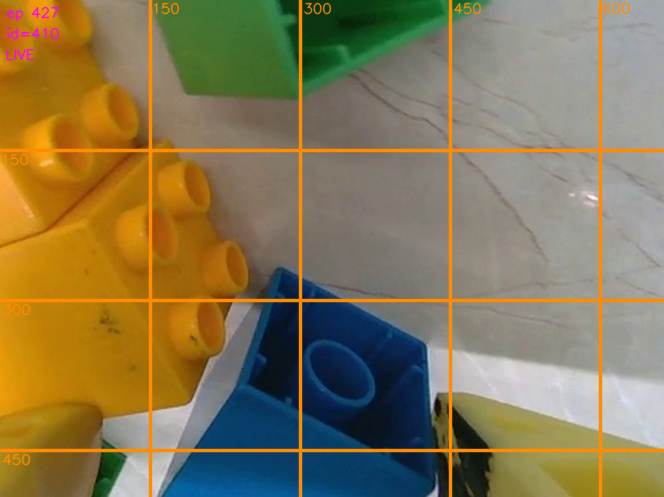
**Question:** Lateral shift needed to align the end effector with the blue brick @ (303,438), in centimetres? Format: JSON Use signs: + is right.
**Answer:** {"right_cm": 0.6}

